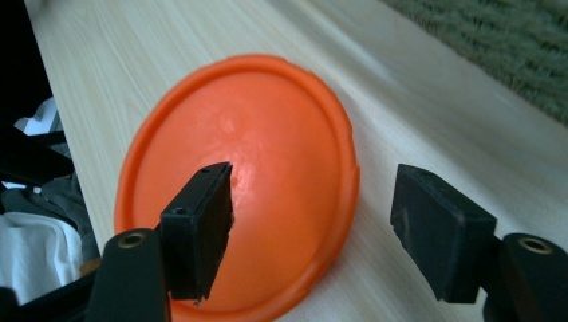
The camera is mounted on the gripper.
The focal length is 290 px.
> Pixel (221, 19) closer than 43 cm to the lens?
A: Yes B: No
A: Yes
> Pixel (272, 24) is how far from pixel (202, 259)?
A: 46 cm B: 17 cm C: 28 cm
B: 17 cm
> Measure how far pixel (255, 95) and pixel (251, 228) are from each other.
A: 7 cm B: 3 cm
A: 7 cm
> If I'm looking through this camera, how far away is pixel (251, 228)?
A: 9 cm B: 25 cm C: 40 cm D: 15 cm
D: 15 cm
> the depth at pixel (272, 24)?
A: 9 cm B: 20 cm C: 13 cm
B: 20 cm
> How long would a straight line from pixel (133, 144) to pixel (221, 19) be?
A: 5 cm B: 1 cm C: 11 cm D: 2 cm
C: 11 cm
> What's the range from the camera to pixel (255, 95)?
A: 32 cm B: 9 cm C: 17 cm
C: 17 cm
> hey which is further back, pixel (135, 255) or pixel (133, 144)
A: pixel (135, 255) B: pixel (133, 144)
B: pixel (133, 144)
